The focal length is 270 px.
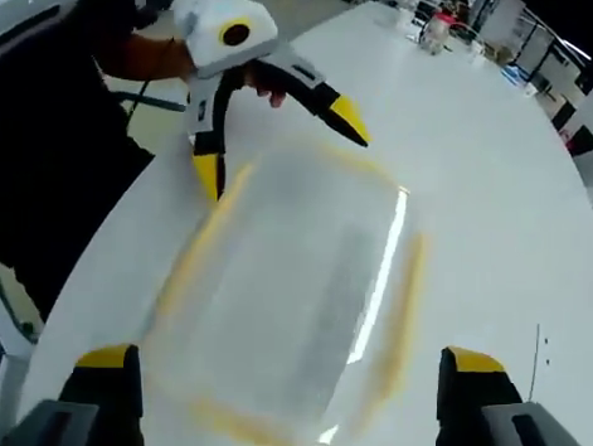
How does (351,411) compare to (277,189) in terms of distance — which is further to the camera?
(277,189)

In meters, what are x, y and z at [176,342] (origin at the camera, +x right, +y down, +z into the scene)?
(-0.098, 0.097, 0.187)

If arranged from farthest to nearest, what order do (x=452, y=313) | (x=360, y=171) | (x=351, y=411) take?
(x=360, y=171)
(x=452, y=313)
(x=351, y=411)

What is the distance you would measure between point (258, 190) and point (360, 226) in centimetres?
11.3

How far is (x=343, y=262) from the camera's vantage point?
25.0 centimetres

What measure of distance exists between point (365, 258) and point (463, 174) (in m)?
0.256

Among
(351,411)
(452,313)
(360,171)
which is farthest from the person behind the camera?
(360,171)

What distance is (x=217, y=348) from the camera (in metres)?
0.192

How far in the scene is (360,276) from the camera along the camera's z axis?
24.5 centimetres

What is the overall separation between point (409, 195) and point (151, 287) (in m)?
0.303

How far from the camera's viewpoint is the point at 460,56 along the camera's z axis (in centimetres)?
85.8

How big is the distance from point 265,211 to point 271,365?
0.146 meters

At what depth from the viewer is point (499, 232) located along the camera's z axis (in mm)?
317

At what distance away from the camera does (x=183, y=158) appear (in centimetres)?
28.1

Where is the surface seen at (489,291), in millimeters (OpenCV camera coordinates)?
(243, 82, 262)

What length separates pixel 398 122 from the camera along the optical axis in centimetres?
39.2

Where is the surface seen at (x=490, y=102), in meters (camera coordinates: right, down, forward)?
(0.610, -0.388, 0.609)

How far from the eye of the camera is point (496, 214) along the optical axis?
33.5 cm

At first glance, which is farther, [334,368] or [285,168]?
[285,168]

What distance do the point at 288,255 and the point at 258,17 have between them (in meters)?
0.211

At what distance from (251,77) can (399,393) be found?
33.6 centimetres

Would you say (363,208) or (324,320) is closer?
(324,320)

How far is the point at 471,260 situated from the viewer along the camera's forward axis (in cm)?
28.0
